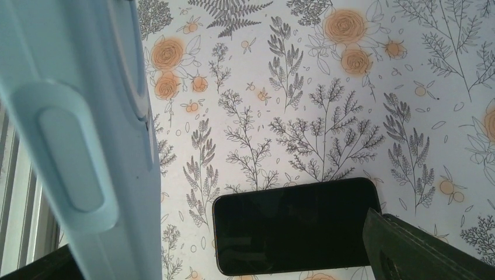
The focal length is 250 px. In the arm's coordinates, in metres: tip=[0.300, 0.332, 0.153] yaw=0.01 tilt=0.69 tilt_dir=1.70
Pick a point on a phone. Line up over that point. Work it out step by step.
Phone: at (288, 228)
Spot straight below the gripper: (271, 215)
Offset right in the picture ≈ 0.015 m
Offset up in the picture ≈ -0.011 m
Picture right, in the arm's axes = (cos(yaw), sin(yaw)) = (cos(0.01), sin(0.01)) = (1.000, 0.010)
Picture up, in the arm's axes = (-sin(yaw), cos(yaw)) = (-0.010, 1.000)
Move = offset right * picture right + offset up * picture up = 0.015 * (1.000, 0.010) + (-0.011) * (-0.010, 1.000) = (0.015, -0.011) m
Goal = tip + move = (0.300, 0.332) + (0.015, -0.011) = (0.315, 0.321) m
Length of the move = sqrt(0.015^2 + (-0.011)^2) = 0.019 m
Already lined up (within 0.02 m)? 0.019 < 0.02, so yes
